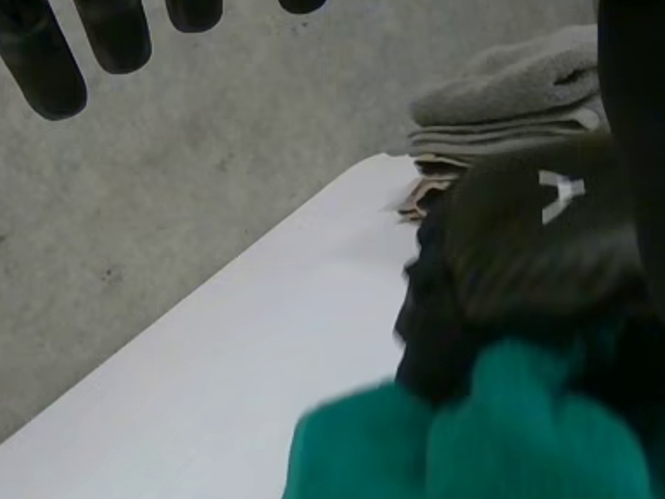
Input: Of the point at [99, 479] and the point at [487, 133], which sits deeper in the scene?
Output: The point at [487, 133].
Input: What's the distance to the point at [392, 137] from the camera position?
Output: 108.3 centimeters.
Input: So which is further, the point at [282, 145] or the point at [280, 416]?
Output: The point at [282, 145].
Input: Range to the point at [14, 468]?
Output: 59.0 centimeters.
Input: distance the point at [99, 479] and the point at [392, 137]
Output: 72.6 centimeters.
